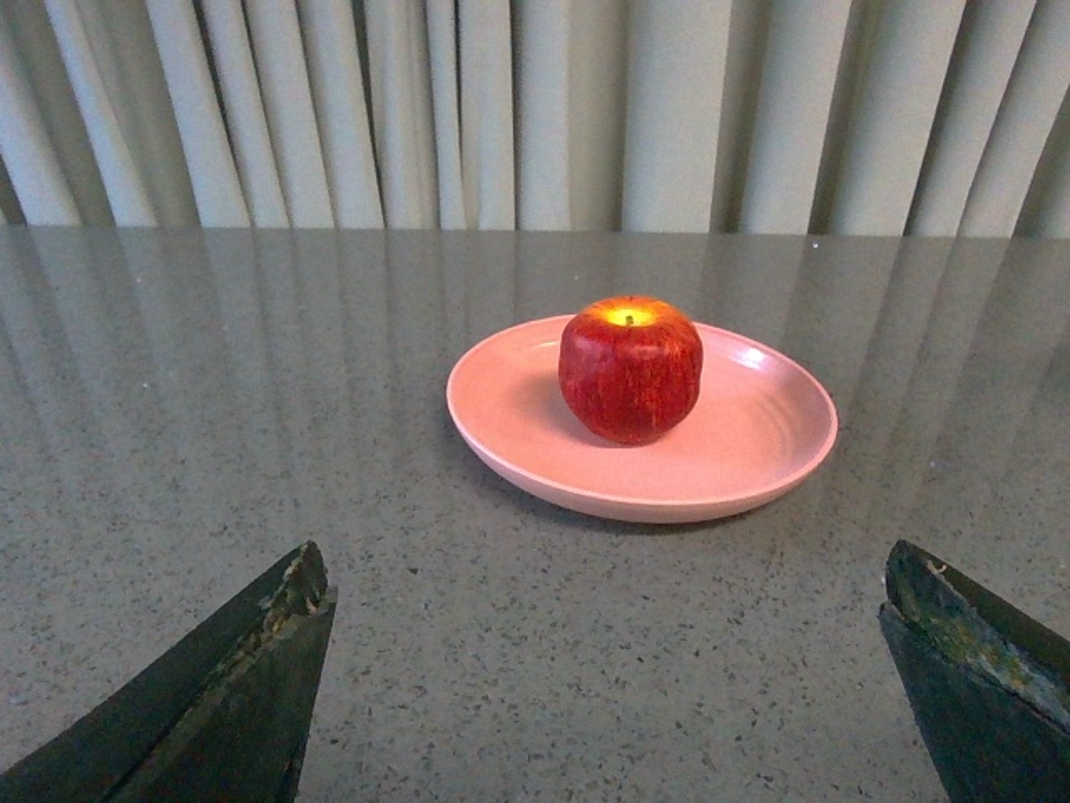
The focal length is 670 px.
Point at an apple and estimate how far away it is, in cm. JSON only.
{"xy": [631, 370], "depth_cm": 30.3}
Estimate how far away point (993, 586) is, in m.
0.265
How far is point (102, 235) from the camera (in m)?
0.711
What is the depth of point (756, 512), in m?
0.301
